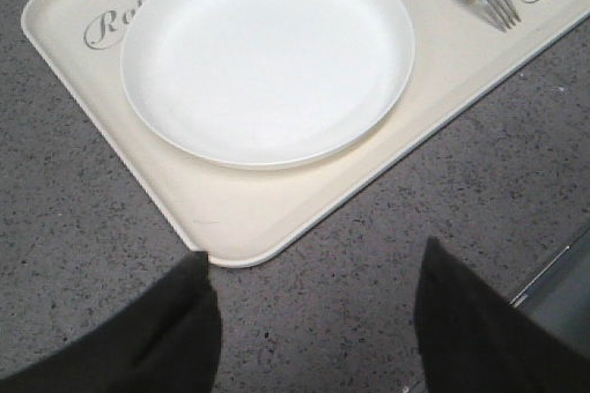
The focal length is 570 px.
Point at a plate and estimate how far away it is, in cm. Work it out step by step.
Pixel: (268, 54)
Edge pixels: (122, 57), (413, 57)
Size in pixels = 413 − 122 = 291 px
Physical size ≈ 18.2 cm
Distance = focal length × physical size ÷ size in pixels = 570 × 18.2 ÷ 291 = 35.6 cm
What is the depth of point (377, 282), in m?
0.291
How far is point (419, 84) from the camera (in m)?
0.357
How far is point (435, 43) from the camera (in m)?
0.375
